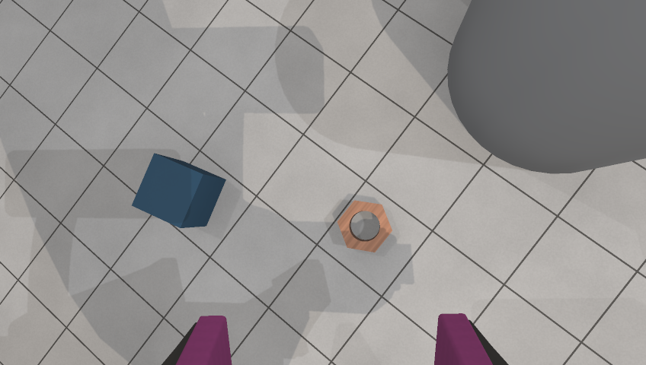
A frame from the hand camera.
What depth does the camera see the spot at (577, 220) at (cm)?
14.7
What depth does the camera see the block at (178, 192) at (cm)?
14.7
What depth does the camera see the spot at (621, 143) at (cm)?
9.4
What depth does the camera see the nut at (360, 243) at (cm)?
14.8
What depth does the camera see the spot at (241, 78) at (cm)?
17.2
